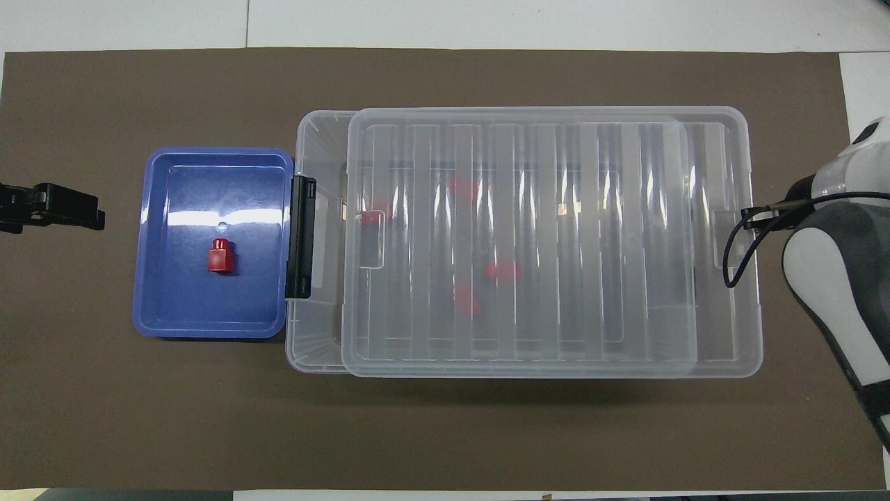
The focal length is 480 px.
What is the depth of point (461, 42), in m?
0.902
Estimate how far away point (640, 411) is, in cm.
82.5
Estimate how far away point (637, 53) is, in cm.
90.0
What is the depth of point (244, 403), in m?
0.818
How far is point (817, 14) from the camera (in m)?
0.914
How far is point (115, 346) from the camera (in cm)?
83.9
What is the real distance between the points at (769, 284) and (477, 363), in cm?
42.4
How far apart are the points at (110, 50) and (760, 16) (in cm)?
124.5
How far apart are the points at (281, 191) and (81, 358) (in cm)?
45.7
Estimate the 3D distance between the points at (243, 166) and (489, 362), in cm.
56.8
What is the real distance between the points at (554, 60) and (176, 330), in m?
0.829
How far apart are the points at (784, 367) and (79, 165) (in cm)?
132.6
